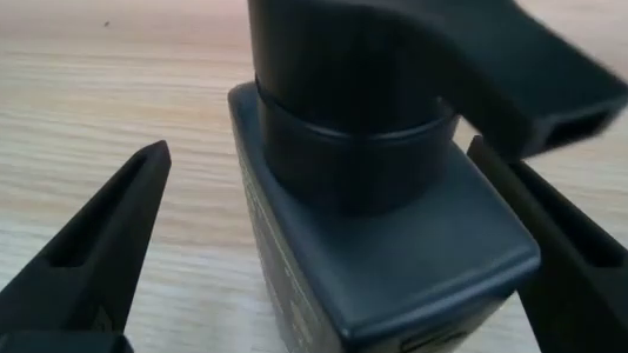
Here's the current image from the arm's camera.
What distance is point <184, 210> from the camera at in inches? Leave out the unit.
7.6

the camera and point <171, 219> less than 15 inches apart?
yes

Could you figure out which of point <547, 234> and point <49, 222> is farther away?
point <49, 222>

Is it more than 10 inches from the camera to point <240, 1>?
yes

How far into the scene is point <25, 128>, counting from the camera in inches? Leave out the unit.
8.9

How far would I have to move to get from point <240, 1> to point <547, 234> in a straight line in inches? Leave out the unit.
13.2

